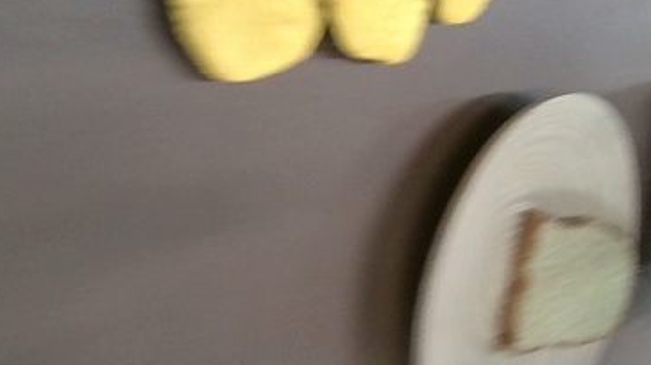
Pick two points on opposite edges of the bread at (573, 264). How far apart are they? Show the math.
True size: about 11.4 cm
Opposite edges: (554, 346), (584, 219)
Apparent size = sqrt((584 - 554)^2 + (346 - 219)^2) = 130 px
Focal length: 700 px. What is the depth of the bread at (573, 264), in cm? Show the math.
Distance from the camera = focal length * true size / apparent size = 700 * 11.4 / 130 = 61.4 cm
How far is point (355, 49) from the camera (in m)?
0.389
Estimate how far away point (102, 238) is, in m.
0.324
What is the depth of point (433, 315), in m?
0.468
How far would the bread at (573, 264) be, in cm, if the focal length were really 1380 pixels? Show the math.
Distance from the camera = focal length * true size / apparent size = 1380 * 11.4 / 130 = 121.0 cm
